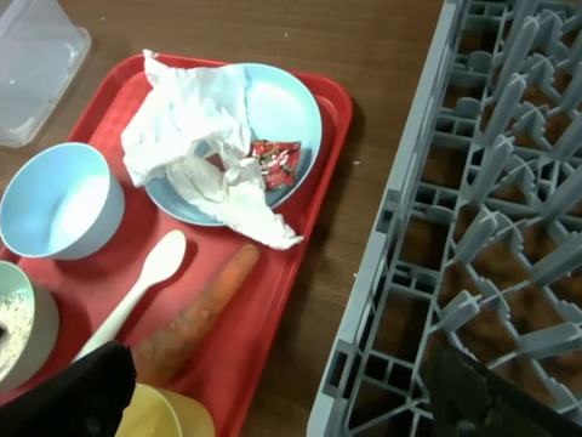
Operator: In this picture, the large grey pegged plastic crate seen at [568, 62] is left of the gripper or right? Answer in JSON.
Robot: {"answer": "right"}
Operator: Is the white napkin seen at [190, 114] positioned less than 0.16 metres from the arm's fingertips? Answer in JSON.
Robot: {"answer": false}
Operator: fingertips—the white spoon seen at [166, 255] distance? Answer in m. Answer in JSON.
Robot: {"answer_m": 0.277}
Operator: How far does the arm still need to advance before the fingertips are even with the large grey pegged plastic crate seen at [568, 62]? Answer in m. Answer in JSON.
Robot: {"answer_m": 0.297}
